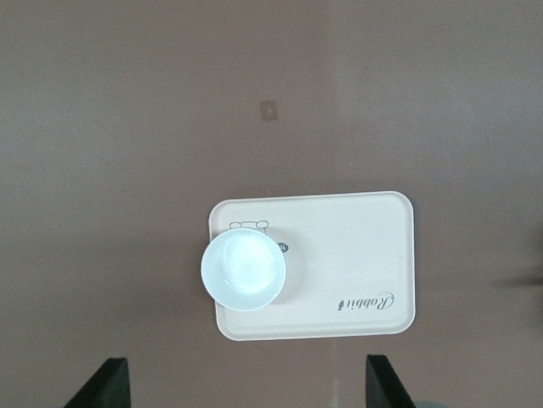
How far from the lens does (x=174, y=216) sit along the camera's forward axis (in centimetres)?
61.4

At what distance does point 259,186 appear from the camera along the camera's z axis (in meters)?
0.606

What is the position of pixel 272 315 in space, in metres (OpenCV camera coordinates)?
(0.001, 0.174, 0.620)

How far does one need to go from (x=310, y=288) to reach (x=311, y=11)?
41.0 centimetres

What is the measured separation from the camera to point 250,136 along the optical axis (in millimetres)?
600

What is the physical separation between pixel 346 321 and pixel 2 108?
0.619 meters

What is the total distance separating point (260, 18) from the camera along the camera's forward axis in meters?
0.585

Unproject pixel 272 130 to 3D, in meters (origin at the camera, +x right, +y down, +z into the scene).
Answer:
(0.001, -0.109, 0.599)

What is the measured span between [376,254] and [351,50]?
0.305 metres

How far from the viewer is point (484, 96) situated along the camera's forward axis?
583 millimetres

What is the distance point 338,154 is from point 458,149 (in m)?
0.179

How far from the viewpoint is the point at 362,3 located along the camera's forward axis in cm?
57.9

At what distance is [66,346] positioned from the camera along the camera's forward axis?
0.636 meters

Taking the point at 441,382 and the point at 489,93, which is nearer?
the point at 489,93

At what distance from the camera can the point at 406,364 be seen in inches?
24.41

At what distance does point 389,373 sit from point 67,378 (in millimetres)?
669

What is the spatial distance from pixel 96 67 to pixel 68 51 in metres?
0.048

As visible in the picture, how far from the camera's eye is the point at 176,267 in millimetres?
621

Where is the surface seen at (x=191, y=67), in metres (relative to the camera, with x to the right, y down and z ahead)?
(-0.118, -0.201, 0.595)
